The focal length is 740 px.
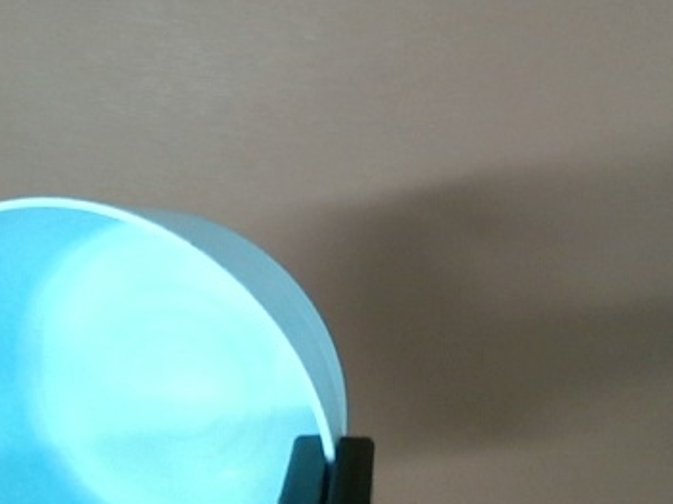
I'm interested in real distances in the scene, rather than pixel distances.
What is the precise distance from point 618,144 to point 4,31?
27.7 cm

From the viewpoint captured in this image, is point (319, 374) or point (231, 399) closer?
point (319, 374)

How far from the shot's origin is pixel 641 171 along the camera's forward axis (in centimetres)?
30.7

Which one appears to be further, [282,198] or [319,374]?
[282,198]

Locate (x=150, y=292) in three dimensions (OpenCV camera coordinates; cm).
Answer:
(-4.9, 1.0, 20.3)

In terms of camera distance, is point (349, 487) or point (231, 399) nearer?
point (349, 487)

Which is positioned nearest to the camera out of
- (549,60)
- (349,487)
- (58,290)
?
(349,487)

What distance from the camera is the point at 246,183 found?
33.5 centimetres

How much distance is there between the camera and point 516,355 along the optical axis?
330 millimetres

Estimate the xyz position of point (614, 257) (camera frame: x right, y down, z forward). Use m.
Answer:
(0.121, 0.002, 0.315)

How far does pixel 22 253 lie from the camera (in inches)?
7.46

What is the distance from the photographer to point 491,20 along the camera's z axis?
1.002 feet

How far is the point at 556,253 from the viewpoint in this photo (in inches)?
12.55

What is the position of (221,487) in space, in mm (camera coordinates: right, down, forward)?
(-31, 64, 207)

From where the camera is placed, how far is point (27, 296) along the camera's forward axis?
19.9cm

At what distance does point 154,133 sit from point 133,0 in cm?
5.9

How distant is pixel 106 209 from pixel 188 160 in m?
0.19

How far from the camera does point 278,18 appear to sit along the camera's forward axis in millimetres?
319

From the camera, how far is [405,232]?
32.8 centimetres

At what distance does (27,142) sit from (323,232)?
143 mm

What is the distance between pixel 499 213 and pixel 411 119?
56mm

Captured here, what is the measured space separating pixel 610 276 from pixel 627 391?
5.3cm

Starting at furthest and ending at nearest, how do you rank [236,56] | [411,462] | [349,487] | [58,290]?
[411,462]
[236,56]
[58,290]
[349,487]
